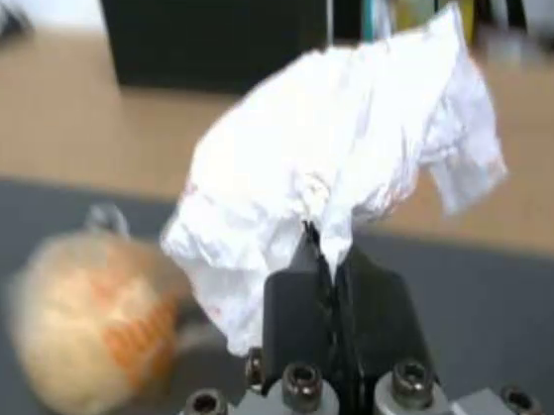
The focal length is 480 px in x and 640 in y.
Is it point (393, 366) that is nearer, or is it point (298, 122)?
point (393, 366)

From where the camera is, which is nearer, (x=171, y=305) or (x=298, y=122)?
(x=298, y=122)

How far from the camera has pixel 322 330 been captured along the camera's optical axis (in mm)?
108

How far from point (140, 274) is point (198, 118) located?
0.852ft

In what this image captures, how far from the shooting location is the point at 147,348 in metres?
0.248

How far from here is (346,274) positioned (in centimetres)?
12.2

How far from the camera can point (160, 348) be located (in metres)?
0.252

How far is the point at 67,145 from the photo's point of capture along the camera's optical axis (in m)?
0.480

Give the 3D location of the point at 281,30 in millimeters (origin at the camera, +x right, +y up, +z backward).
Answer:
(5, 120, -453)

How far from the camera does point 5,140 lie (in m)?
0.502

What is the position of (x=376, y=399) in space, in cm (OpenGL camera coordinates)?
(1.9, -2.8, -9.1)

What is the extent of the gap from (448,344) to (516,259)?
0.083 metres

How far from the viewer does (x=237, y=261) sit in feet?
0.461

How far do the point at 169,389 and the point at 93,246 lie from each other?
7.0 cm

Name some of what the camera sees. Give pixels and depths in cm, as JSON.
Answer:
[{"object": "crumpled white tissue", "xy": [332, 160], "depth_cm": 13.0}]

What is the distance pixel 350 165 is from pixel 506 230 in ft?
0.845

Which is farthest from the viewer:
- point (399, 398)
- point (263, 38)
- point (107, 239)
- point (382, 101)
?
point (263, 38)

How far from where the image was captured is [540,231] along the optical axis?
0.341 meters
